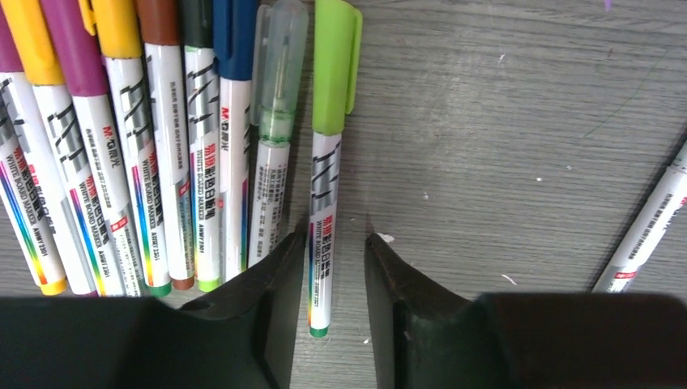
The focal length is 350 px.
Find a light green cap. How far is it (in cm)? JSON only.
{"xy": [337, 16], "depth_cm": 10.5}
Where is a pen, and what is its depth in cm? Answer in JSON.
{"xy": [158, 23], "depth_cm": 10.4}
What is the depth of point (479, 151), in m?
0.133
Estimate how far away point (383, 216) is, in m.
0.146
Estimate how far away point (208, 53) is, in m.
0.110
